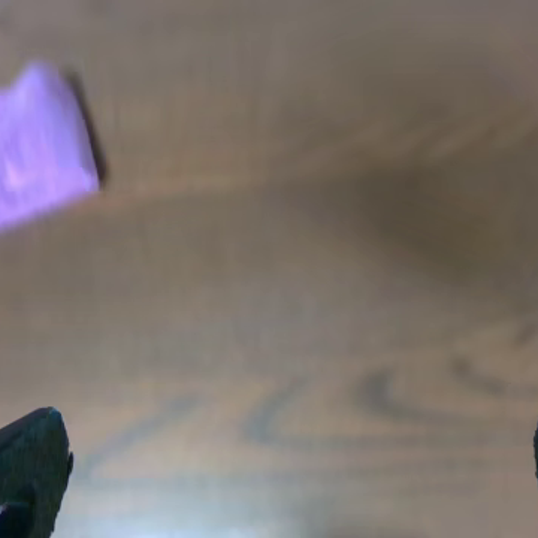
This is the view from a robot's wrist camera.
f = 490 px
Is the purple cloth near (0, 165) positioned less than 20 inches from the arm's fingertips? Answer: Yes.
